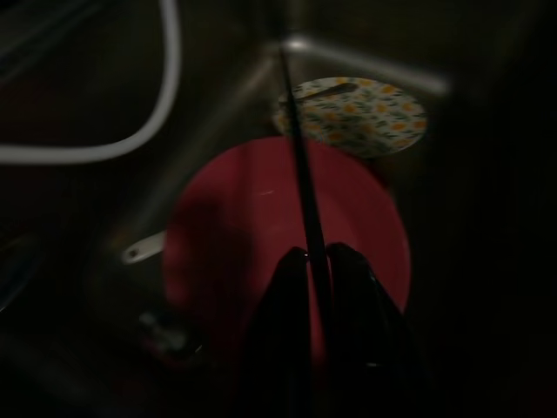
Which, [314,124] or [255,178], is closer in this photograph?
[255,178]

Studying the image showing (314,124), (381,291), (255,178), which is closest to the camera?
(381,291)

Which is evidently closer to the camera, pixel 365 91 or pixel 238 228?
pixel 238 228

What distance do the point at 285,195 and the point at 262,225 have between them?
0.109 ft

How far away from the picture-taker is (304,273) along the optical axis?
0.091 meters

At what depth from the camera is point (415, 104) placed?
41.7cm

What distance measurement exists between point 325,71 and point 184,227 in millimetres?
285

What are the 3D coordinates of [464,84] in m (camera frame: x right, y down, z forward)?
(0.217, -0.146, 0.412)

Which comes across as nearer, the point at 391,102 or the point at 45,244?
the point at 45,244

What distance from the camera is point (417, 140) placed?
39.1 centimetres

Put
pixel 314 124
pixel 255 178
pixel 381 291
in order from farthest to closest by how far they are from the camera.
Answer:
1. pixel 314 124
2. pixel 255 178
3. pixel 381 291

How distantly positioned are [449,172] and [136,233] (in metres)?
0.321

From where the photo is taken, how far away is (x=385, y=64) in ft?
1.484

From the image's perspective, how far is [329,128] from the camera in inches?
15.90

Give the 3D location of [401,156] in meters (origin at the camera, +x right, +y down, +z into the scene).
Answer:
(0.132, -0.056, 0.381)

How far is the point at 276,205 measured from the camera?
31.3 cm

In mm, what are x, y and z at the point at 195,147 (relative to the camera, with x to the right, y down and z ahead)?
(-94, -68, 393)

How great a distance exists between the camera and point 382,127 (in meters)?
0.402

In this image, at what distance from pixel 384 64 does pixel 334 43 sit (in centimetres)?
7.3

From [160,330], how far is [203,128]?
223 millimetres

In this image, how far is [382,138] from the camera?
395 mm

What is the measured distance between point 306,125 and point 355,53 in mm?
141

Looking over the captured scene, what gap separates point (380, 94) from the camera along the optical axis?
1.396 ft
